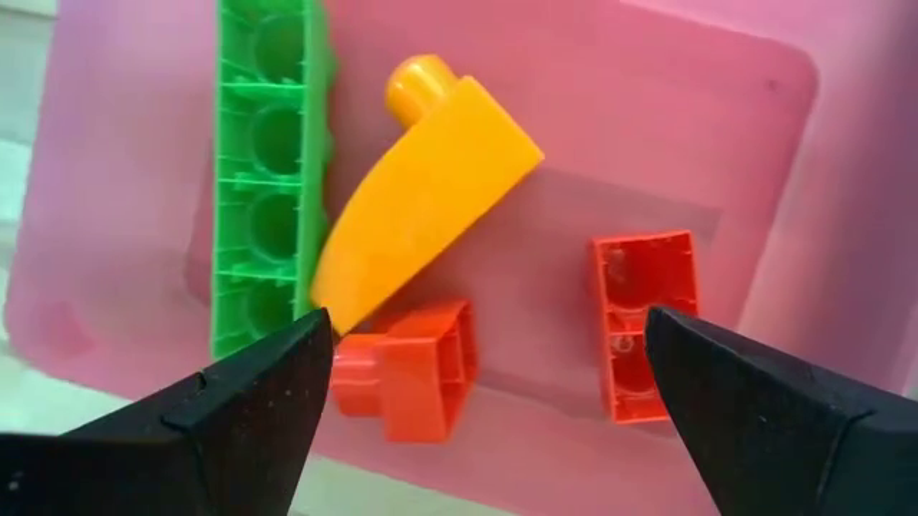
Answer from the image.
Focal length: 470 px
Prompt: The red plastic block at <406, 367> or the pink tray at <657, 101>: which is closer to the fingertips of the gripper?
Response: The red plastic block.

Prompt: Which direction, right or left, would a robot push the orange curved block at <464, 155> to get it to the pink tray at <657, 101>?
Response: Right.

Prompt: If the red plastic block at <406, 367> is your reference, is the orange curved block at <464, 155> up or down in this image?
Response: Up.

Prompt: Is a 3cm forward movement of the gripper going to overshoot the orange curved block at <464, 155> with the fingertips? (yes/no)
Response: No.

